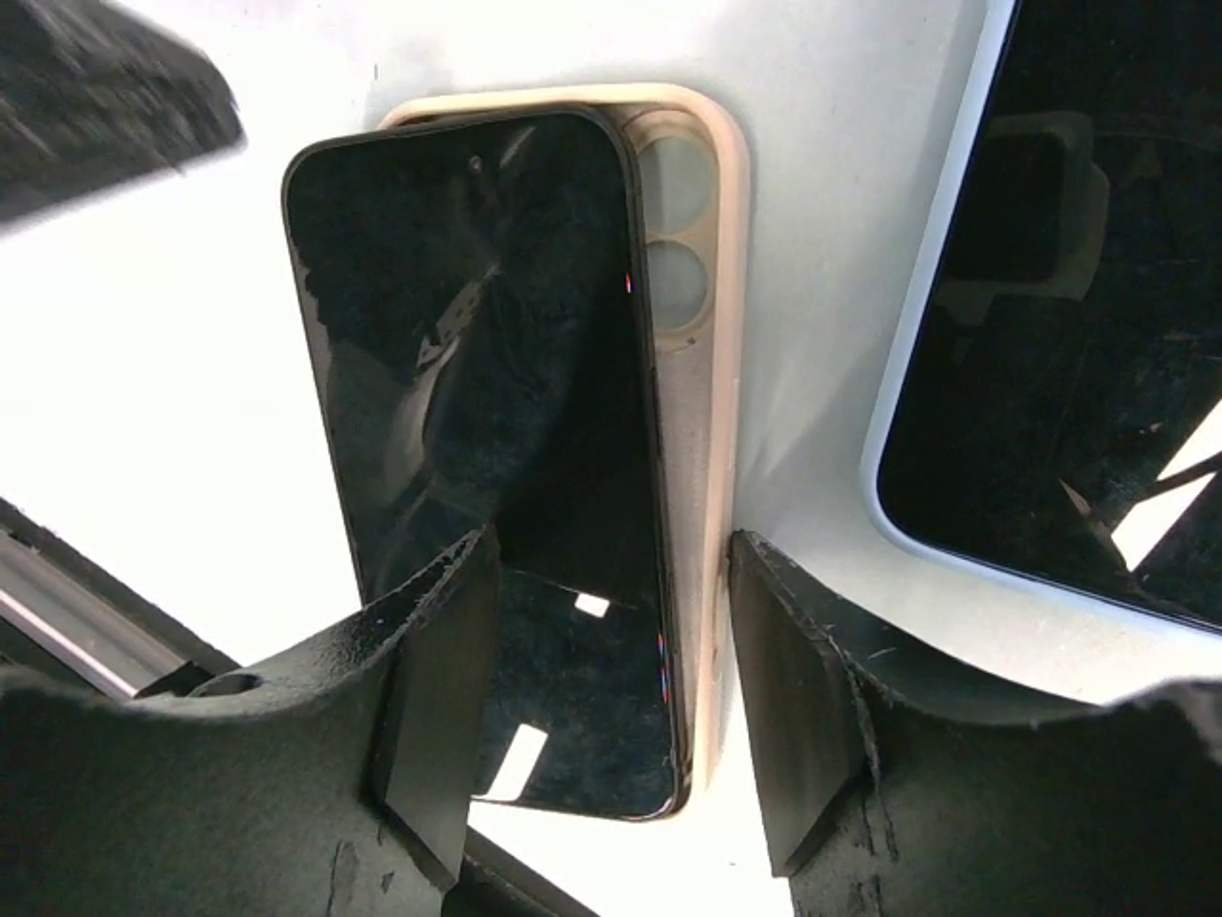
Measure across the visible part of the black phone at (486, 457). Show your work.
Physical span ≈ 14.8 cm
Opposite edges: (452, 119), (521, 803)
Span in the image = sqrt((521 - 452)^2 + (803 - 119)^2) = 687 px
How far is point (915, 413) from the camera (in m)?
0.122
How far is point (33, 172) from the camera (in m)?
0.093
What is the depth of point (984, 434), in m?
0.118
